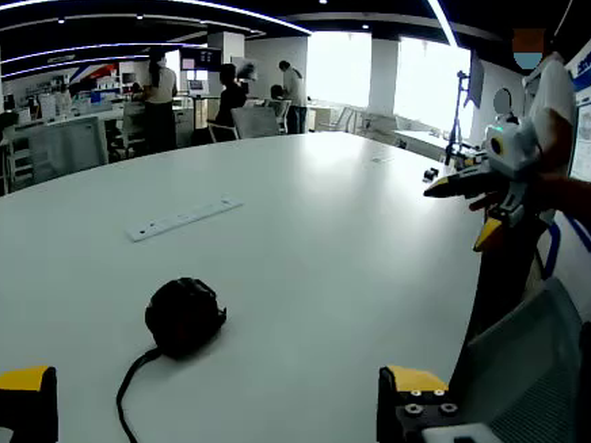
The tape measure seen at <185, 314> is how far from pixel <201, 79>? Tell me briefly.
Somewhere around 3.94 meters.
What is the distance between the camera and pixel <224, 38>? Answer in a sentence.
Its depth is about 5.79 meters.
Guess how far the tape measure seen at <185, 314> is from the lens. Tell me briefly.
Approximately 0.27 meters.
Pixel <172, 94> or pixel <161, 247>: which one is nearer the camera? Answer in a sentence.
It's pixel <161, 247>.
